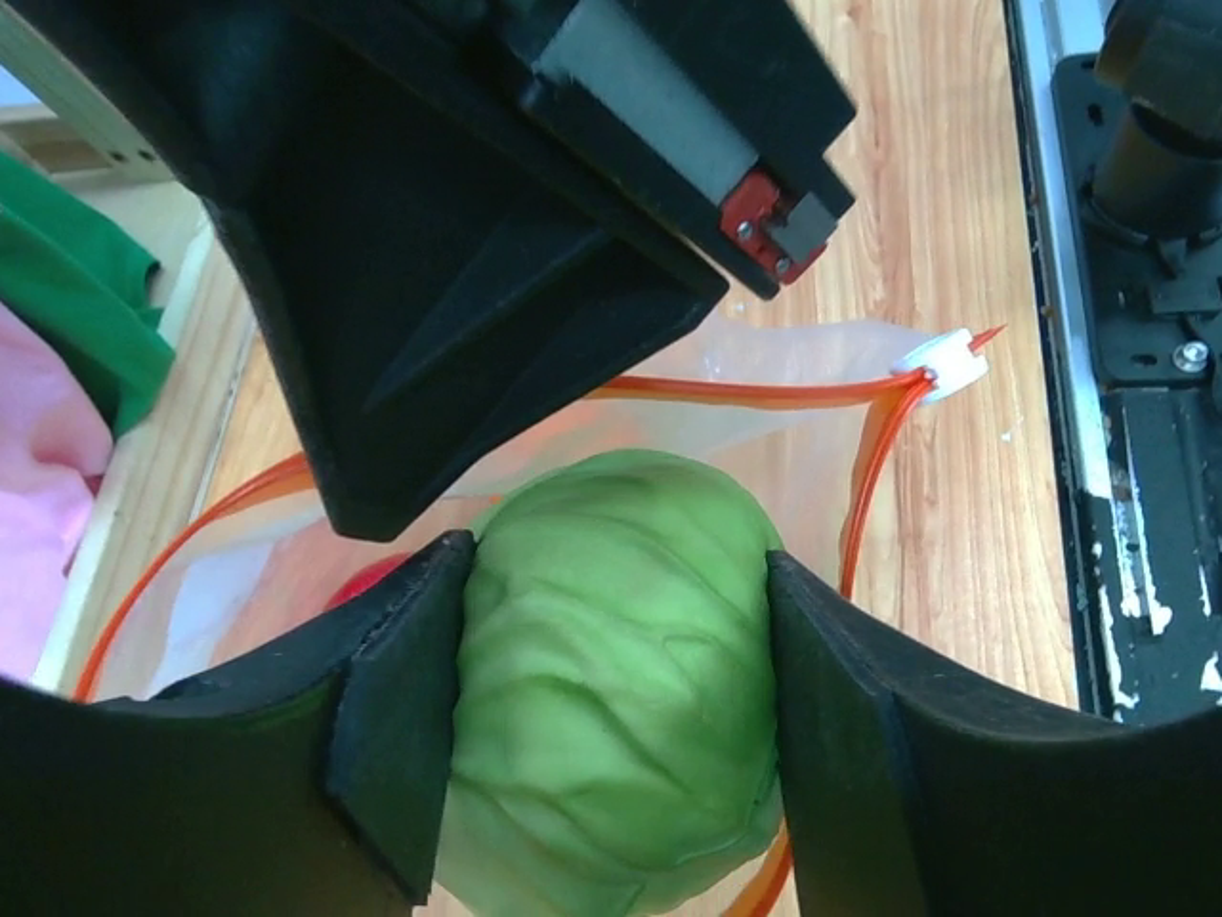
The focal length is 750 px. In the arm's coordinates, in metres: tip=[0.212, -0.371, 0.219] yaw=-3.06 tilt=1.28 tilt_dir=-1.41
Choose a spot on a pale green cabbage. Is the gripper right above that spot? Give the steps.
Pale green cabbage: pixel (615, 688)
Going straight down, the gripper lands at: (618, 558)
Error right in the image: about 0.008 m
Error up in the image: about -0.029 m
Image right, in the arm's axes = (cos(yaw), sin(yaw)) = (cos(-3.06), sin(-3.06)) = (-0.997, -0.082)
Image up, in the arm's axes = (-sin(yaw), cos(yaw)) = (0.082, -0.997)
Move = error right * image right + error up * image up = 0.008 * (-0.997, -0.082) + (-0.029) * (0.082, -0.997) = (-0.010, 0.028) m
Target = tip + move = (0.212, -0.371) + (-0.010, 0.028) = (0.202, -0.343) m
Distance to move = sqrt((-0.010)^2 + 0.028^2) = 0.030 m
Lined up (within 0.02 m)? 0.030 >= 0.02, so no
